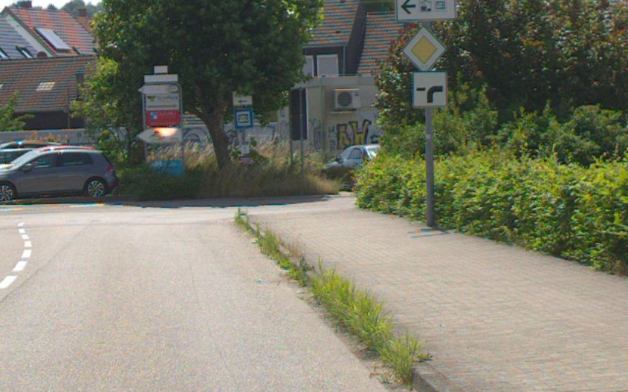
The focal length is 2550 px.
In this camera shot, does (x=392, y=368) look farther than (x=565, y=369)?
Yes

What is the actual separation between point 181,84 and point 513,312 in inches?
2109

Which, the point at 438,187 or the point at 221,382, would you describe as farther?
the point at 438,187

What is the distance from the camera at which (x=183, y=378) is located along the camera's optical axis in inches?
685

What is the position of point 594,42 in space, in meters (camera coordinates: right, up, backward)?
(6.05, 3.29, -55.34)

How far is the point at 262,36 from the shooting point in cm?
7389

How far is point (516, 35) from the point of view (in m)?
55.7

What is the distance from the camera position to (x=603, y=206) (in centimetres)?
2774

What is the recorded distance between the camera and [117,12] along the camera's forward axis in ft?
253

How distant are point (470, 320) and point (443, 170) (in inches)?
989

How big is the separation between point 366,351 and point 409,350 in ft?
8.92

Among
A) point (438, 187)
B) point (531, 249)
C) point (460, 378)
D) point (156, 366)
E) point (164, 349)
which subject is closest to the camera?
point (460, 378)

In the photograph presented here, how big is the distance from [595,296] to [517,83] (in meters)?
33.0

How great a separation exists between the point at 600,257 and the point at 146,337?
8.32m

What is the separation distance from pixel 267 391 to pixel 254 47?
58.2 m

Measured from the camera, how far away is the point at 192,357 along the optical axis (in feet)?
62.8

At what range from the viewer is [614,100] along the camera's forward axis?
2210 inches

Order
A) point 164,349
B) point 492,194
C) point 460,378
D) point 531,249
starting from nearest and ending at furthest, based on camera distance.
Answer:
point 460,378
point 164,349
point 531,249
point 492,194

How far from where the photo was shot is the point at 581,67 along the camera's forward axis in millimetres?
55534

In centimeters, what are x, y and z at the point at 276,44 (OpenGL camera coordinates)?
(-111, 436, -7393)

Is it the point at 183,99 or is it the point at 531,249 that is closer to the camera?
the point at 531,249

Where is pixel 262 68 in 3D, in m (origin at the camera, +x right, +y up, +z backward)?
(-1.49, 3.68, -74.01)

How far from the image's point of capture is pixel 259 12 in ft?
243
